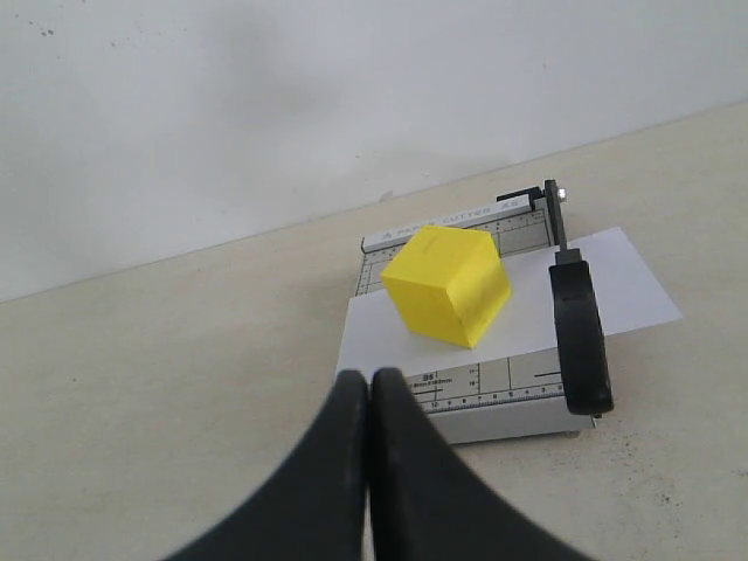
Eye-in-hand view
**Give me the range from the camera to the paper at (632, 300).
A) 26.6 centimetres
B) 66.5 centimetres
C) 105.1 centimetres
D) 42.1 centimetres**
D)

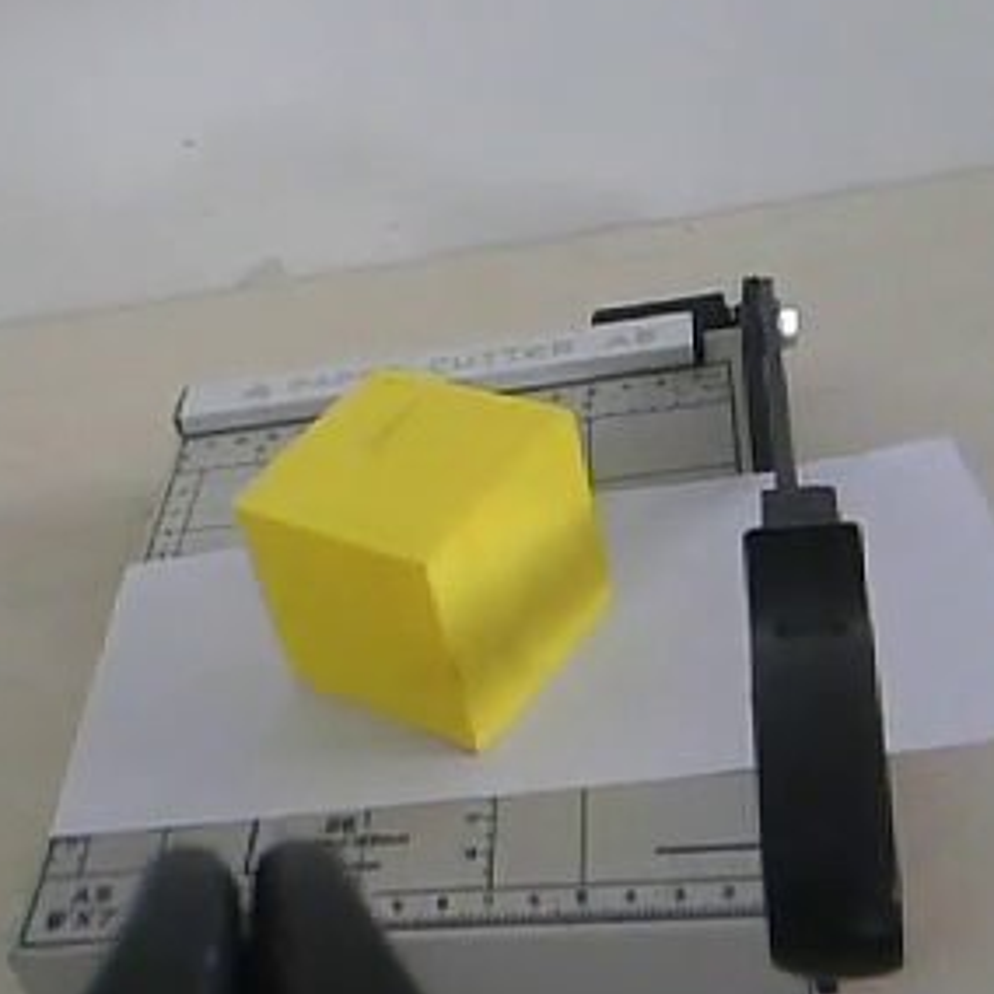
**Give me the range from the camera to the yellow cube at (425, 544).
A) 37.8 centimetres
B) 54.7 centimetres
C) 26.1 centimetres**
A)

